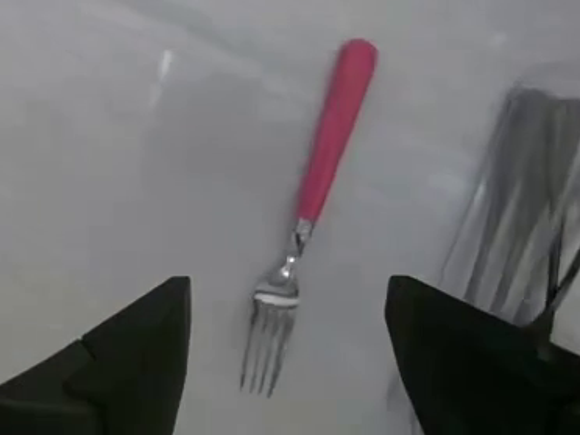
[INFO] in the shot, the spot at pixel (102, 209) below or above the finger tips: Above
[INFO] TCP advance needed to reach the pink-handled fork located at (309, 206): 0.15 metres
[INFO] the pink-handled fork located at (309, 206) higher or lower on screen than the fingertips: Higher
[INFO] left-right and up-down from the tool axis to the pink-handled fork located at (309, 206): Right 0.03 metres, down 0.04 metres
